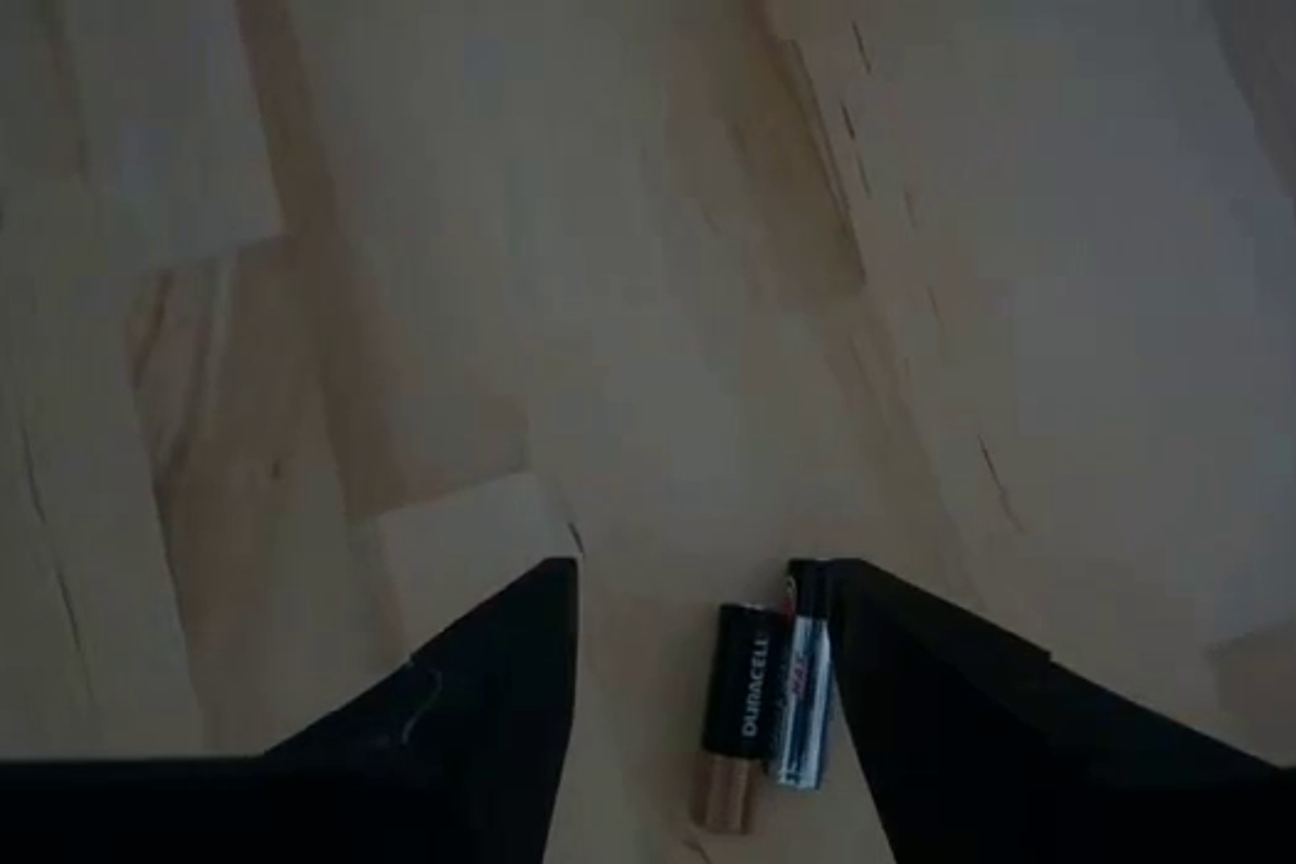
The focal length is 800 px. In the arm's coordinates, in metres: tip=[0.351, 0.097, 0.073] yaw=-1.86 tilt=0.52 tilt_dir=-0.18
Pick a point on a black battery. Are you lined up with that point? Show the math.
Black battery: at (734, 712)
Going straight down, the gripper lands at: (692, 584)
Offset right in the picture ≈ 0.008 m
Offset up in the picture ≈ -0.027 m
Picture right, in the arm's axes = (cos(yaw), sin(yaw)) = (cos(-1.86), sin(-1.86)) = (-0.285, -0.958)
Picture up, in the arm's axes = (-sin(yaw), cos(yaw)) = (0.958, -0.285)
Move = offset right · picture right + offset up · picture up = 0.008 · (-0.285, -0.958) + (-0.027) · (0.958, -0.285) = (-0.028, 0.000) m
Goal = tip + move = (0.351, 0.097) + (-0.028, 0.000) = (0.323, 0.097) m
Distance to move = √((-0.028)² + 0.000²) = 0.028 m
Lined up (within 0.02 m)? 0.028 ≥ 0.02, so no
